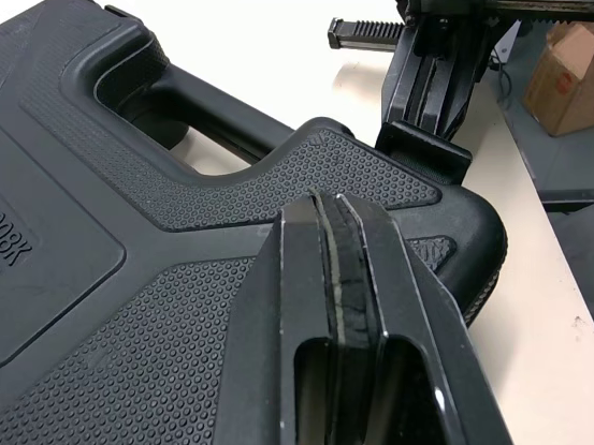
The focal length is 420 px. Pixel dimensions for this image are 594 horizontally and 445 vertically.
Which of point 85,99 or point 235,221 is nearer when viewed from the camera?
point 235,221

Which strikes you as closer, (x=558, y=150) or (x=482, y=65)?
(x=482, y=65)

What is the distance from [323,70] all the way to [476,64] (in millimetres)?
125

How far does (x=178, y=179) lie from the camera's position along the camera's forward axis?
0.439ft

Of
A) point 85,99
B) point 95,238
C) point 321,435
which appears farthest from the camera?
point 85,99

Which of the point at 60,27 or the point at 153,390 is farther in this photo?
the point at 60,27

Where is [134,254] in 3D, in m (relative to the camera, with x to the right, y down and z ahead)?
(-0.044, 0.009, 0.115)

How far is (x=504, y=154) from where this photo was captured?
207 millimetres

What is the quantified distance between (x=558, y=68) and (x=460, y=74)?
91.6cm

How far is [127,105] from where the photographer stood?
0.192m

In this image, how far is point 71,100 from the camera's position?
6.67 inches

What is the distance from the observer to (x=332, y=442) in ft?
0.203

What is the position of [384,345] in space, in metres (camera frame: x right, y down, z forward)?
(0.012, 0.017, 0.057)

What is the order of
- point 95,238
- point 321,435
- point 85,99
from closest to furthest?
point 321,435 < point 95,238 < point 85,99

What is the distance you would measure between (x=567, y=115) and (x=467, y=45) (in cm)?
90.7

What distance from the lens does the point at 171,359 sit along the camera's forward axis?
9.4 centimetres

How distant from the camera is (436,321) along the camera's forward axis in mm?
59

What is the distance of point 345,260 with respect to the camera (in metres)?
0.067

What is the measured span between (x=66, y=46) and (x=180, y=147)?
71 mm

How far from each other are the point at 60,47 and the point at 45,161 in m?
0.076

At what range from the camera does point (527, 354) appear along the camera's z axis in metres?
0.148

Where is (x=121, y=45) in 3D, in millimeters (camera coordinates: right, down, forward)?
(-77, -78, 187)
